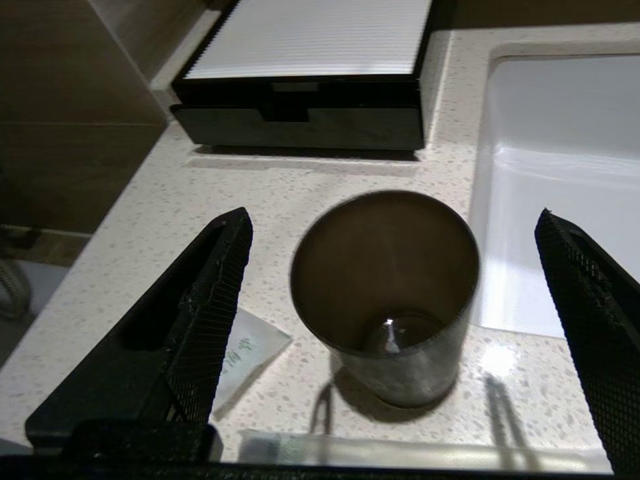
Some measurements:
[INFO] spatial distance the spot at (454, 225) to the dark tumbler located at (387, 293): 78 mm
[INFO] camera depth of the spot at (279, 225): 348 mm
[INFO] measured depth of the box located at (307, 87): 337 mm
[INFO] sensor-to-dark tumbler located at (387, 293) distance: 253 mm
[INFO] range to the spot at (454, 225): 188 mm
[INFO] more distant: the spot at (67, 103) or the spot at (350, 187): the spot at (67, 103)
